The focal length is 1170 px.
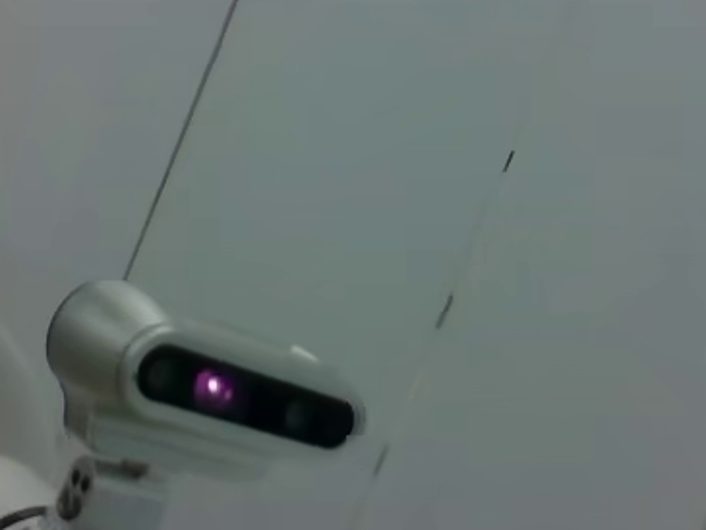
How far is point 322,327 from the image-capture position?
1.314 meters

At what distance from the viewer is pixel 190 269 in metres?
1.337

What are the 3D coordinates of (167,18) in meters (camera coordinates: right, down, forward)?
(-0.209, -0.278, 1.329)

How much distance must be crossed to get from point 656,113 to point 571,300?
21.8 centimetres

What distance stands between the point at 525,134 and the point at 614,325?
8.99 inches

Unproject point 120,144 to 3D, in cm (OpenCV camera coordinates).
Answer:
(-26.5, -13.8, 134.2)

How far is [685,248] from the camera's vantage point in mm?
1248

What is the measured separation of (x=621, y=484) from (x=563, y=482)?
6.1cm

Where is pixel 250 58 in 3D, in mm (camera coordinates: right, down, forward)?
(-115, -231, 1319)

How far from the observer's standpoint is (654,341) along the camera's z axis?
125.5cm

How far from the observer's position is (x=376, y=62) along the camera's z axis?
4.252 feet

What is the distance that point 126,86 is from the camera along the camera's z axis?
4.392 feet

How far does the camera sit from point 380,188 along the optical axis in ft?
4.264

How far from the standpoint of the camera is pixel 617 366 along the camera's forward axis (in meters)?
1.261

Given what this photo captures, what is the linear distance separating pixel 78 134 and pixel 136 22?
0.144 metres

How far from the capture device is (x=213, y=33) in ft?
4.338

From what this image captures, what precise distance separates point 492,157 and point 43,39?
20.84 inches

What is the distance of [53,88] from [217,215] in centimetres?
24.0
